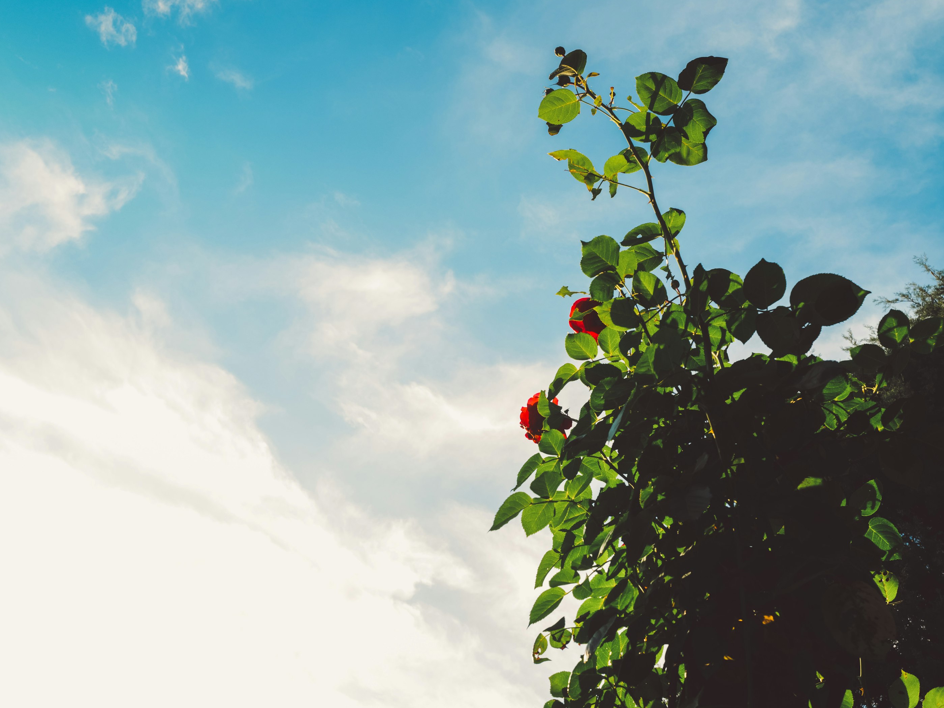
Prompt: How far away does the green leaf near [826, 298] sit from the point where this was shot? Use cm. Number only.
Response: 49.4

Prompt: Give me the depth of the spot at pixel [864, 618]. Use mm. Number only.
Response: 422

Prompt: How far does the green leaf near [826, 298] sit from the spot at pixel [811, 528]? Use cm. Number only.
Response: 16.9

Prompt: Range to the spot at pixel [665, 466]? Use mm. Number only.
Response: 527

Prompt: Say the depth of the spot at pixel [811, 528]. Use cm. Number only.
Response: 46.5

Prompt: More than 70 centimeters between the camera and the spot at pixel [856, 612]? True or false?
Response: False.

